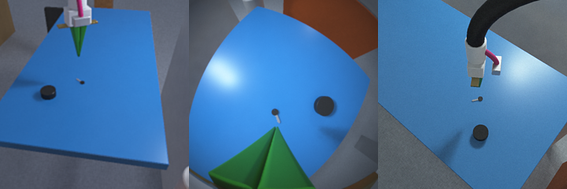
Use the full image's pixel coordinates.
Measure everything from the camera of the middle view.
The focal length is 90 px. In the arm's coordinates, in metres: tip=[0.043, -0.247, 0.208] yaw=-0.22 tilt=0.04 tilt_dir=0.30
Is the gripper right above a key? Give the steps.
Key: pixel (275, 114)
Spot straight below the gripper: (278, 113)
Error right in the image ≈ -0.007 m
Error up in the image ≈ -0.002 m
Image right, in the arm's axes = (cos(yaw), sin(yaw)) = (cos(-0.22), sin(-0.22)) = (0.976, -0.218)
Image up, in the arm's axes = (-sin(yaw), cos(yaw)) = (0.218, 0.976)
Move = error right × image right + error up × image up = -0.007 × (0.976, -0.218) + (-0.002) × (0.218, 0.976) = (-0.007, 0.000) m
Goal = tip + move = (0.043, -0.247) + (-0.007, 0.000) = (0.036, -0.247) m
Length of the move = √((-0.007)² + 0.000²) = 0.007 m
Lined up (within 0.02 m)? 0.007 < 0.02, so yes
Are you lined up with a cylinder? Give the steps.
Cylinder: pixel (324, 106)
Spot straight below the gripper: (278, 113)
Error right in the image ≈ 0.116 m
Error up in the image ≈ 0.022 m
Image right, in the arm's axes = (cos(yaw), sin(yaw)) = (cos(-0.22), sin(-0.22)) = (0.976, -0.218)
Image up, in the arm's axes = (-sin(yaw), cos(yaw)) = (0.218, 0.976)
Move = error right × image right + error up × image up = 0.116 × (0.976, -0.218) + 0.022 × (0.218, 0.976) = (0.118, -0.004) m
Goal = tip + move = (0.043, -0.247) + (0.118, -0.004) = (0.161, -0.251) m
Length of the move = √(0.118² + (-0.004)²) = 0.118 m
Lined up (within 0.02 m)? 0.118 ≥ 0.02, so no
